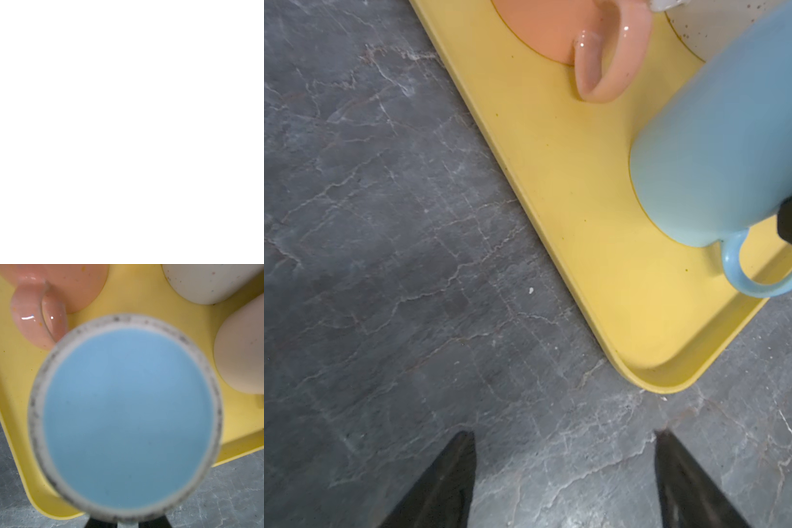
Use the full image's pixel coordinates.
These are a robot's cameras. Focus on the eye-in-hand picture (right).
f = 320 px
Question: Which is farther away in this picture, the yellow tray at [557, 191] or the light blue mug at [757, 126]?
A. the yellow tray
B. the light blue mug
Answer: A. the yellow tray

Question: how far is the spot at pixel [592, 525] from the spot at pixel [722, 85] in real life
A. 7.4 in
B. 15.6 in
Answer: A. 7.4 in

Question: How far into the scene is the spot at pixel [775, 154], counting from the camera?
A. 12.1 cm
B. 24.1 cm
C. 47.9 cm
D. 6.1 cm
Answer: A. 12.1 cm

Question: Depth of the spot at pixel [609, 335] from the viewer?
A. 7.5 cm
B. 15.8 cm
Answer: B. 15.8 cm

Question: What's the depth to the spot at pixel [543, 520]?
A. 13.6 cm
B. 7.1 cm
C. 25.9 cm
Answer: A. 13.6 cm

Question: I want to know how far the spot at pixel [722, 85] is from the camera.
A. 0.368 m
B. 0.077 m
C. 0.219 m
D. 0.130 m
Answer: D. 0.130 m

